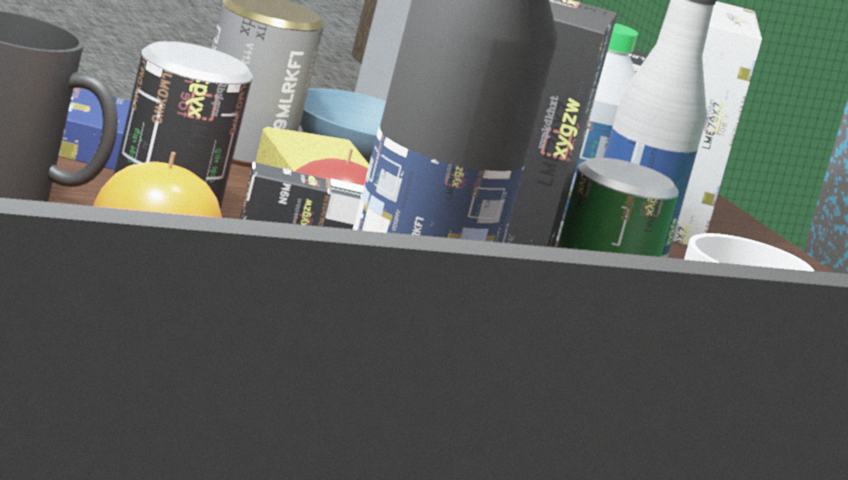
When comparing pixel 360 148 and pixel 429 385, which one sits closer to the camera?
pixel 429 385

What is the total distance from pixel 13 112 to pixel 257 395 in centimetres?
65.7

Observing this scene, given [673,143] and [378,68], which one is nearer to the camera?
[673,143]

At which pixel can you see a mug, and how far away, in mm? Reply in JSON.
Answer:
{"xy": [43, 107], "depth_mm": 2130}

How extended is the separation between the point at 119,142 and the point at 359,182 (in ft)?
0.690

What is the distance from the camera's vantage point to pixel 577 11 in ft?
6.847

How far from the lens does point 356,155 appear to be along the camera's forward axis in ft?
7.716

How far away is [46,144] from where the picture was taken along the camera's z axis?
2144 mm

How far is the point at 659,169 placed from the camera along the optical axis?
2.257 m

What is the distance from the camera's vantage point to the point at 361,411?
1.537 metres

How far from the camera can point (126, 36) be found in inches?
215.99

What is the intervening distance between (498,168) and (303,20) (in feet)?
1.548

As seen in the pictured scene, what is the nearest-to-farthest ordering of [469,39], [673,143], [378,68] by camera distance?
1. [469,39]
2. [673,143]
3. [378,68]

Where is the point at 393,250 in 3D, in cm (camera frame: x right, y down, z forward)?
(-1.4, 0.5, 151.2)

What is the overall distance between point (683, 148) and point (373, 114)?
340mm

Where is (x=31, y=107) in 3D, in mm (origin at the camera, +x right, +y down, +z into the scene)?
(-248, -84, 2125)

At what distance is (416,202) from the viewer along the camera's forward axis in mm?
1933

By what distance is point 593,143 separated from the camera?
2.385 metres
